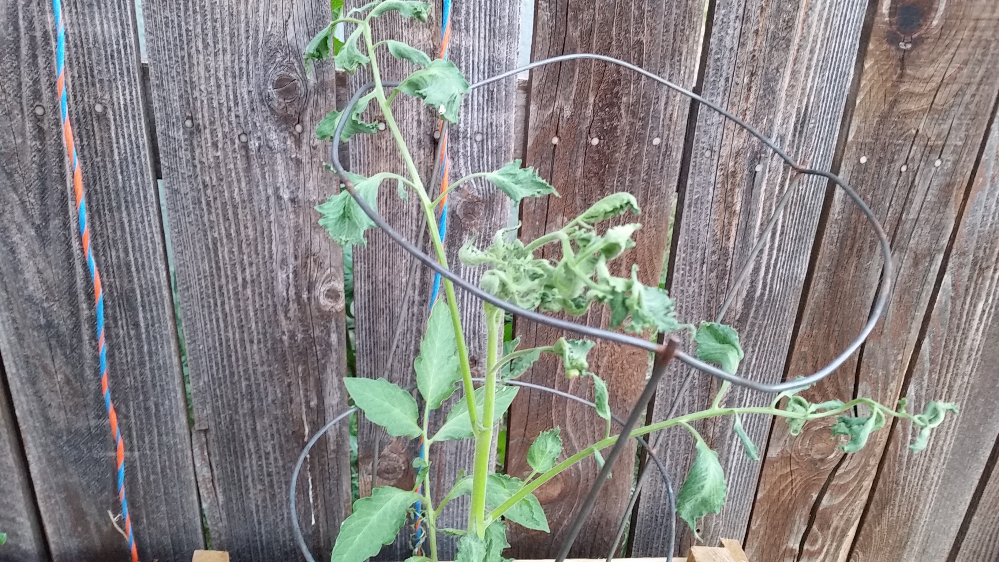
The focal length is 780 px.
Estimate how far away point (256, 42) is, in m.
0.68
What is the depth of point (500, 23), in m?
0.70
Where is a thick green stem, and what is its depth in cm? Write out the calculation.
Position in the image: (430, 224)
Opposite edges: (367, 26), (475, 431)
Size in pixels = sqrt((475 - 367)**2 + (431 - 26)**2) = 419 px
Actual size ~ 27.1 cm
Depth = focal length * actual size / size in pixels = 780 * 27.1 / 419 = 50.4 cm
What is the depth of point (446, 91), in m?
0.48
